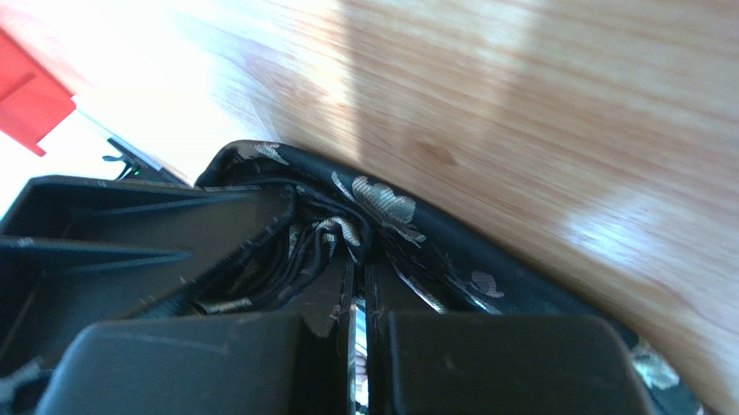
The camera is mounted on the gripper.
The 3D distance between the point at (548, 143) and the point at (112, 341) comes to 6.2cm.
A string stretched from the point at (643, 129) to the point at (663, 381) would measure 7.1cm.
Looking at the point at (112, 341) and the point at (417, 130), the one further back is the point at (417, 130).
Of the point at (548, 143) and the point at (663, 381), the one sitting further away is the point at (663, 381).
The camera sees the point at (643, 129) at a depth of 4.7cm.
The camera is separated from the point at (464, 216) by 9.4cm.
